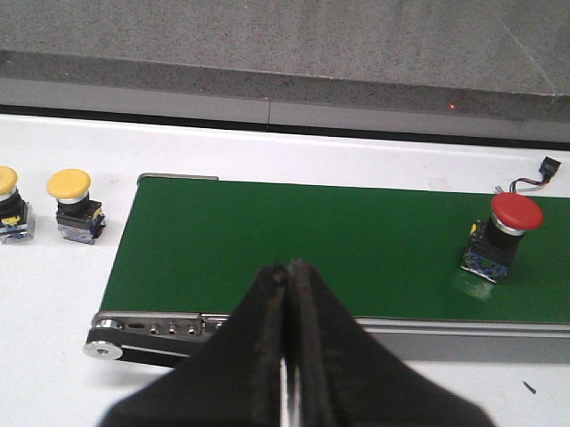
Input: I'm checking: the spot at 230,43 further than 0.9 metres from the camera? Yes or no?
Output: no
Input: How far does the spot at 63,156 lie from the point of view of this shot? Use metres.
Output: 0.540 metres
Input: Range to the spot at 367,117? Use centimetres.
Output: 60.9 centimetres
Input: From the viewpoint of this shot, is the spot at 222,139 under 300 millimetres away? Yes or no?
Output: no
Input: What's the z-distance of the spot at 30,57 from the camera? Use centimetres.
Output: 53.0 centimetres
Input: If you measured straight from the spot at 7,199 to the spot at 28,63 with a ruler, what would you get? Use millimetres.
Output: 213 millimetres
